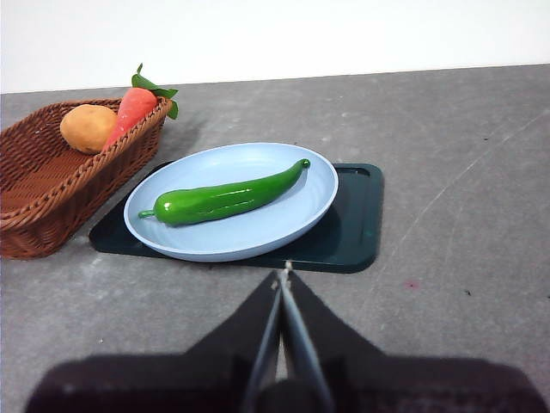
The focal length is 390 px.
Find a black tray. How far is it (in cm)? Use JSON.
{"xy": [342, 243], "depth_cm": 32.4}
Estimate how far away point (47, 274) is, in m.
0.340
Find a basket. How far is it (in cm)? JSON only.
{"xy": [40, 171], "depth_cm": 48.9}
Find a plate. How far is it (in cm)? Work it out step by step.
Pixel: (254, 232)
Edges: (128, 228), (337, 176)
Size in the image = √((337 - 128)² + (228 - 176)²) = 215 px
Actual size ≈ 18.6 cm
Distance = focal length × actual size / size in the image = 390 × 18.6 / 215 = 33.7 cm
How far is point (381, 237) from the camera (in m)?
0.331
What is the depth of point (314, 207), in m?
0.351
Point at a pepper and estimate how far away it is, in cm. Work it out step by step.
Pixel: (178, 206)
Edges: (223, 184), (230, 215)
Size in the image = √((230 - 223)² + (215 - 184)²) = 32 px
Actual size ≈ 2.9 cm
Distance = focal length × actual size / size in the image = 390 × 2.9 / 32 = 35.3 cm
